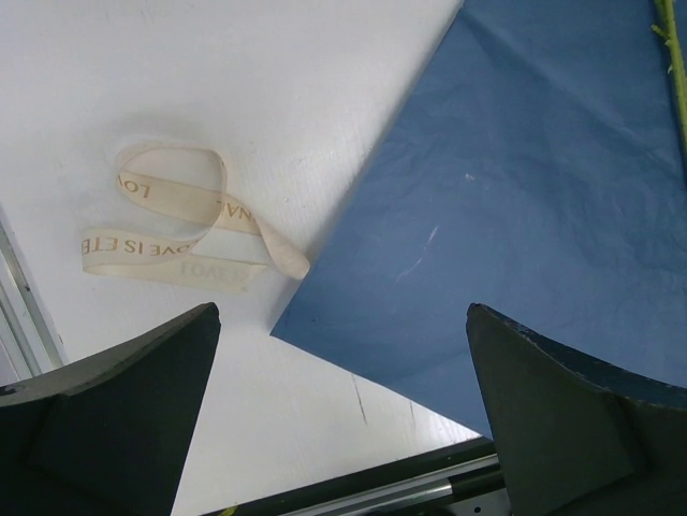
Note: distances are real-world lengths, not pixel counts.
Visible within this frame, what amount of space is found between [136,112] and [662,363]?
468mm

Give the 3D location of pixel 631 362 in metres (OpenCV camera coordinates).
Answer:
(0.247, 0.085, 0.361)

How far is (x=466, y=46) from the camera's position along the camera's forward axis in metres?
0.295

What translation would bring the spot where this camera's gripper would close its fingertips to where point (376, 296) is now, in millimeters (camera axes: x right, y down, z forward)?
(25, 7, 178)

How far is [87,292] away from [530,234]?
340mm

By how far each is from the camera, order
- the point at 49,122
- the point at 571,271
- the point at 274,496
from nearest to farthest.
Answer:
the point at 49,122 < the point at 571,271 < the point at 274,496

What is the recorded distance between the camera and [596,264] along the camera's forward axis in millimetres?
339

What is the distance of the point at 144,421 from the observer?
96 millimetres

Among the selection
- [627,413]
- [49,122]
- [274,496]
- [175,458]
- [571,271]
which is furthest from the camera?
[274,496]

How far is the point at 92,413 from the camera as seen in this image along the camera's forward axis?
0.249ft

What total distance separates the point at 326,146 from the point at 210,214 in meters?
0.097

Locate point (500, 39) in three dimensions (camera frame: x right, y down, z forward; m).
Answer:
(0.110, -0.160, 0.296)

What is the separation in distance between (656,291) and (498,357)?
0.317 m

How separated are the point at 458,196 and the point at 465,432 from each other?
20.4 cm

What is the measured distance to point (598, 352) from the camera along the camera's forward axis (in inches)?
14.00

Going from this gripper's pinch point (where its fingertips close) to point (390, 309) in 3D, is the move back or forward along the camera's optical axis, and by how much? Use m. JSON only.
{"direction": "forward", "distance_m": 0.182}

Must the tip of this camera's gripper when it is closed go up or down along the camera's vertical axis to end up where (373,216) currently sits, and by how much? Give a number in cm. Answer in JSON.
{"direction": "up", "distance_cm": 5.3}

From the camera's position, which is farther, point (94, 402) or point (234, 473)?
point (234, 473)

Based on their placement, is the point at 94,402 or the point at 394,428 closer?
the point at 94,402

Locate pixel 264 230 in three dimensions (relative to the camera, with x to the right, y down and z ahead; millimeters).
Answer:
(-58, -24, 297)

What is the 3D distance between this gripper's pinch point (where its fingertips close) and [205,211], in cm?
19.2

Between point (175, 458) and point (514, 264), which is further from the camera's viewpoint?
point (514, 264)

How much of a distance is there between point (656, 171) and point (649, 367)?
0.168 meters

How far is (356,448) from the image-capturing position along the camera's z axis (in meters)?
0.358

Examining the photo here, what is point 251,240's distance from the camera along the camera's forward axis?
1.026 feet

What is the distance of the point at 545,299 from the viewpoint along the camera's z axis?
0.341 m

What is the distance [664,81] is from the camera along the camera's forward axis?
0.312 meters
